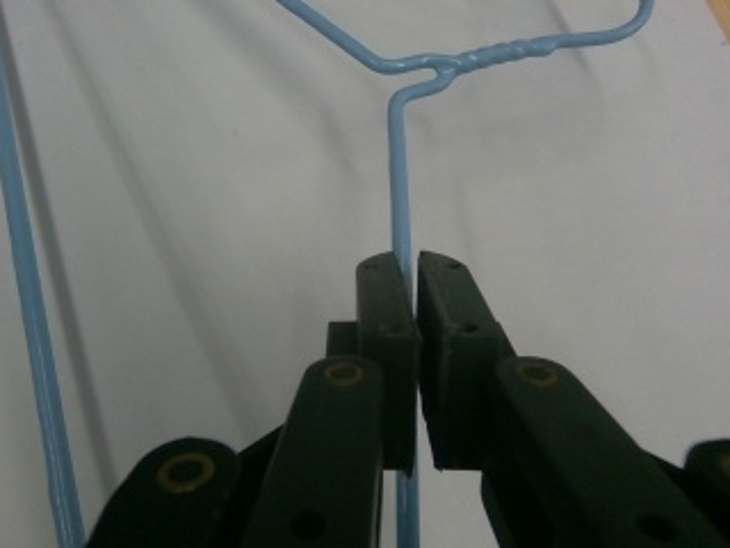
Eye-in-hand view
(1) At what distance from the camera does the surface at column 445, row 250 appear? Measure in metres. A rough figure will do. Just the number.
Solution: 0.17
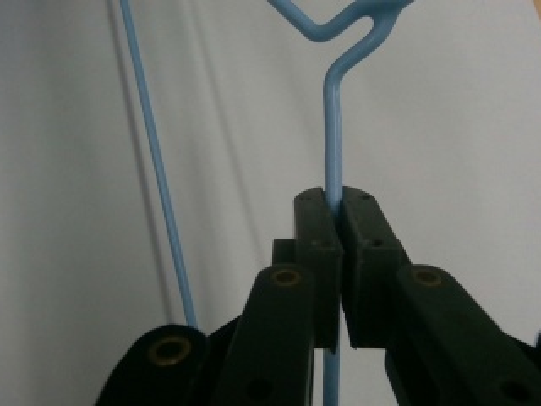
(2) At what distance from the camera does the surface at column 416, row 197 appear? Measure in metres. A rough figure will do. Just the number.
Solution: 0.25
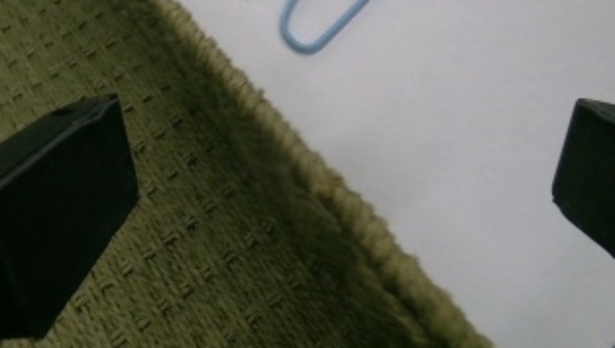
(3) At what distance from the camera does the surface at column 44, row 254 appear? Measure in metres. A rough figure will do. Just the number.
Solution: 0.07
